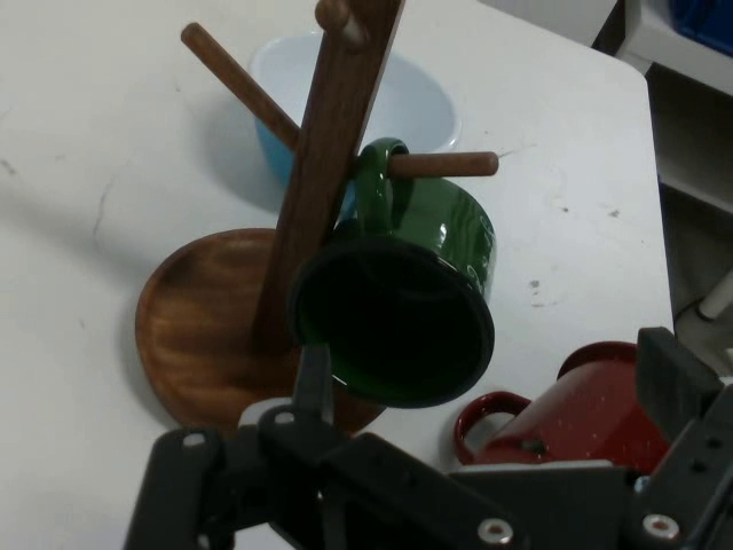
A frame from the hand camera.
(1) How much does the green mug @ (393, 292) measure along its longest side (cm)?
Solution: approx. 10.7 cm
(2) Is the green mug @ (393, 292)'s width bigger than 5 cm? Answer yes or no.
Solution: yes
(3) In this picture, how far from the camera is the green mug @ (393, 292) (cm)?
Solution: approx. 35.4 cm
